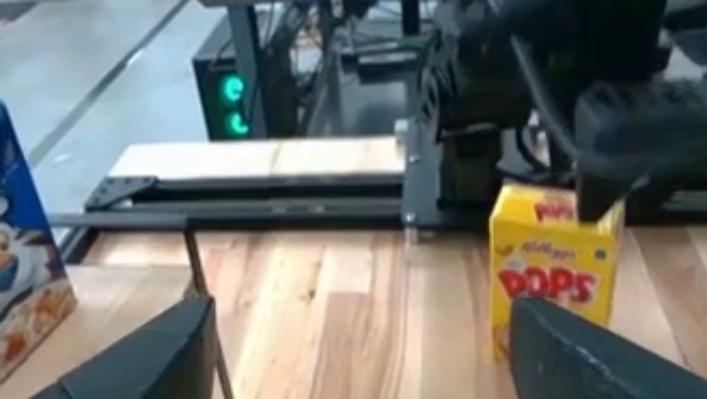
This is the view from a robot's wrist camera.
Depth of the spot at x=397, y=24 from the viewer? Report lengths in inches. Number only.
117.9
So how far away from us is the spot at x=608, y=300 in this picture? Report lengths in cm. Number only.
44.0
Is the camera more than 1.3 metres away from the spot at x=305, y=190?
no
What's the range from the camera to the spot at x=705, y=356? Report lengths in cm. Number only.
48.9
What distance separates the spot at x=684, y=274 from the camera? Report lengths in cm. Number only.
56.4
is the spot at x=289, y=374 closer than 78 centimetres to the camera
yes
